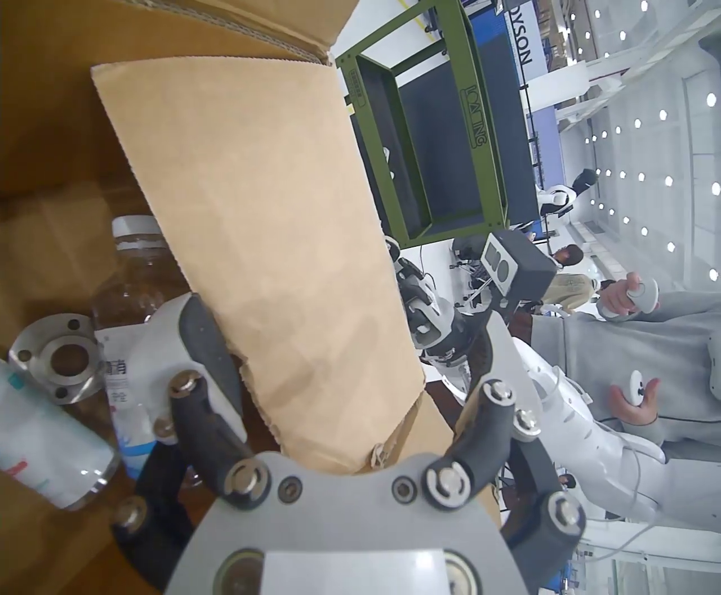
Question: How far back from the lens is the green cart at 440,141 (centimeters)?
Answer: 119.1cm

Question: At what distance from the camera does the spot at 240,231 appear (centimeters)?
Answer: 14.1cm

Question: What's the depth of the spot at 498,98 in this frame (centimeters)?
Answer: 100.9cm

